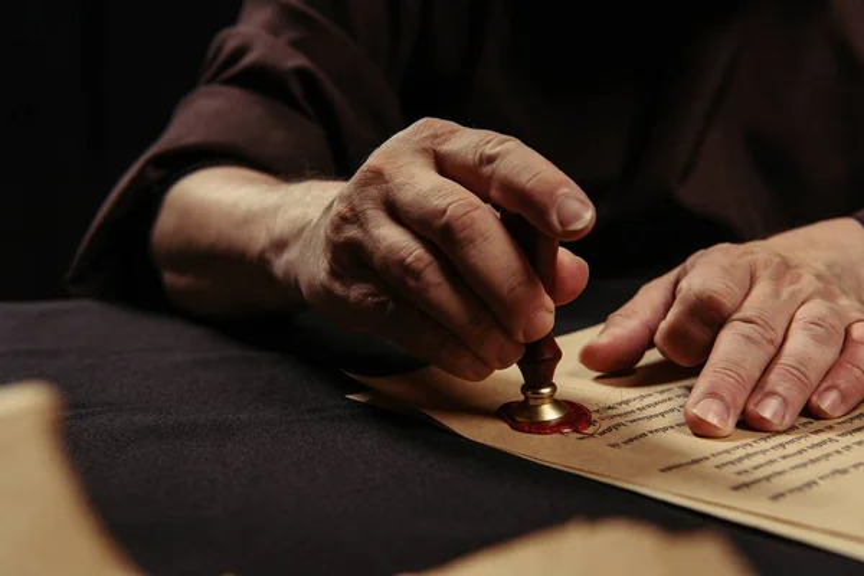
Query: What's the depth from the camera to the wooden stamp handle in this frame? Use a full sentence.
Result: Relative to the camera, the wooden stamp handle sits at a depth of 495 millimeters.
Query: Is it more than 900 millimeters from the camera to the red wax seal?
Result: No
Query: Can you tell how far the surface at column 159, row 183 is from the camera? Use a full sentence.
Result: The range from the camera to the surface at column 159, row 183 is 747 millimeters.
